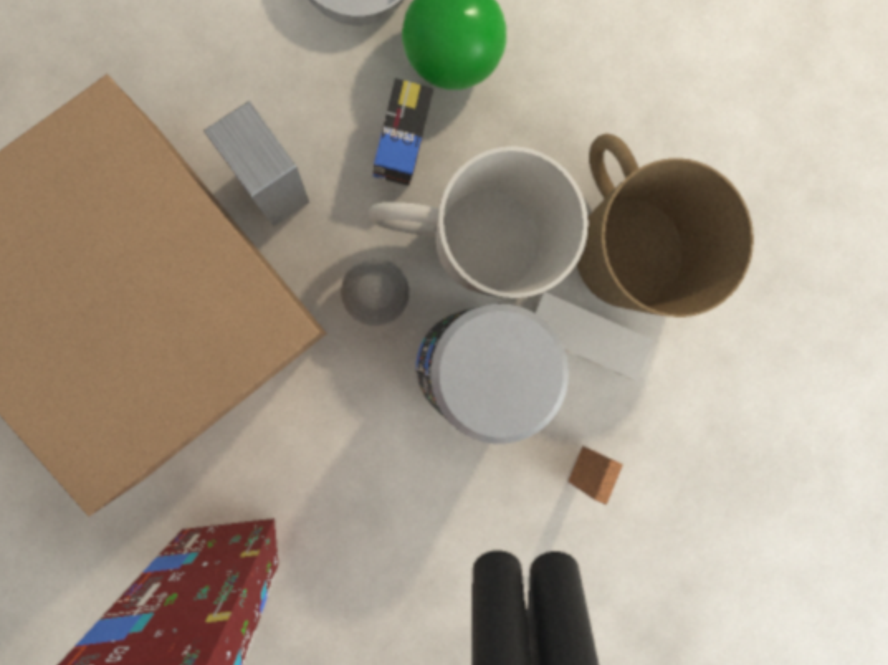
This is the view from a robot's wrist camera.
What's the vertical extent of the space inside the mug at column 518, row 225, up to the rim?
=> 80 mm.
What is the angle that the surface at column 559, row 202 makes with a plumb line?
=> 4°.
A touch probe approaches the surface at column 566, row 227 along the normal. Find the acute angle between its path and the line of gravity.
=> 86°.
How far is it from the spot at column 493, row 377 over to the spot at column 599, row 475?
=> 115 mm.
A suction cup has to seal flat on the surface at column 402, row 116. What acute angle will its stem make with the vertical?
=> 0°.
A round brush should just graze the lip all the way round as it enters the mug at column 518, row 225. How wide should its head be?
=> 80 mm.
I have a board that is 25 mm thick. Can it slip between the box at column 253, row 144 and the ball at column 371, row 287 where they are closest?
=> Yes.
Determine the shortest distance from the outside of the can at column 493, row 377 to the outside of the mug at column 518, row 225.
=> 5 mm.
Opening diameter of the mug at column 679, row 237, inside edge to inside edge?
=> 90 mm.
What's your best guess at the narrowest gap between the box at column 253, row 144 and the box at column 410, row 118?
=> 44 mm.
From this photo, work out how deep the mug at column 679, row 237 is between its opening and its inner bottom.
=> 79 mm.
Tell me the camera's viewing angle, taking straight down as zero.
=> 6°.
